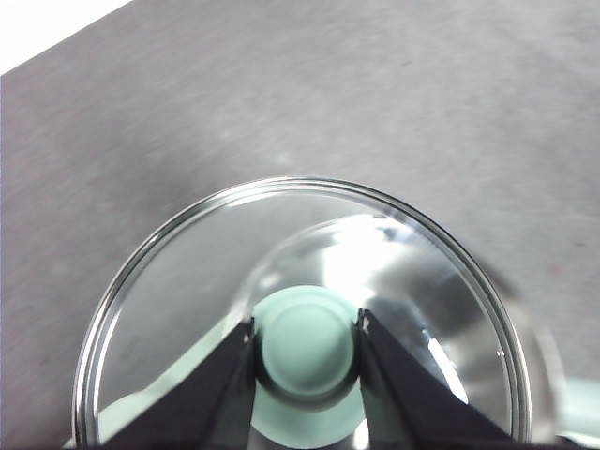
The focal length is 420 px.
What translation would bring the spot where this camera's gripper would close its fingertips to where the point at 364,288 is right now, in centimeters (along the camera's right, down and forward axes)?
(2.3, -0.3, 5.5)

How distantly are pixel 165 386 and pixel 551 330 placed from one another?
323 mm

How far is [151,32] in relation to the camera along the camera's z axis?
0.481 metres

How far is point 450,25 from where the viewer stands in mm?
500

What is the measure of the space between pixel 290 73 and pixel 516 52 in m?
0.257

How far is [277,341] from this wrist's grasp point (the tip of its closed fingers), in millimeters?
15

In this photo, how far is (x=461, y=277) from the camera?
0.166 metres

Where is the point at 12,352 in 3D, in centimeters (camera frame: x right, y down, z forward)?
(-22.7, 9.8, 32.9)

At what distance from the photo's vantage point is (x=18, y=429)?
12.03 inches

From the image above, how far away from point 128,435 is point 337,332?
5.7 cm

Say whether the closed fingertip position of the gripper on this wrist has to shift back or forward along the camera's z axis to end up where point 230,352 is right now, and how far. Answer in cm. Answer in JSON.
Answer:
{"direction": "back", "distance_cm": 2.6}

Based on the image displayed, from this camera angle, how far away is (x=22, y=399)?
31.4cm

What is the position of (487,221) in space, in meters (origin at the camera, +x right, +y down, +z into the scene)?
(0.164, -0.003, 0.391)

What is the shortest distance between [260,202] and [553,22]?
1.671 feet

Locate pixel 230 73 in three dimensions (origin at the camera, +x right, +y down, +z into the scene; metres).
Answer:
(-0.082, -0.163, 0.457)

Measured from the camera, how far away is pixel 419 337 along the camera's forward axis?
0.167 metres

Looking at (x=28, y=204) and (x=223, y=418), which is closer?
(x=223, y=418)

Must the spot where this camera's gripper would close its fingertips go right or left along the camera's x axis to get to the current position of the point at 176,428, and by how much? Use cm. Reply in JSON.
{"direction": "left", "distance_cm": 2.3}

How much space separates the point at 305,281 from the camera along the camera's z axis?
0.187m

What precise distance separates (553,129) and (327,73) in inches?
9.46

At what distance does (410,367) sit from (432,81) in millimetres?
432

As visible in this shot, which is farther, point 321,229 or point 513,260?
point 513,260

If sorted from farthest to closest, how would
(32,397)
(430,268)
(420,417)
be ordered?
(32,397) → (430,268) → (420,417)

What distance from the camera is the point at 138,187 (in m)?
0.395

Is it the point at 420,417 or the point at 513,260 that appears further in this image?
the point at 513,260

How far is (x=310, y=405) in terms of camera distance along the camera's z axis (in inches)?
4.27

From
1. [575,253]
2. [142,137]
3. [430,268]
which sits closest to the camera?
[430,268]
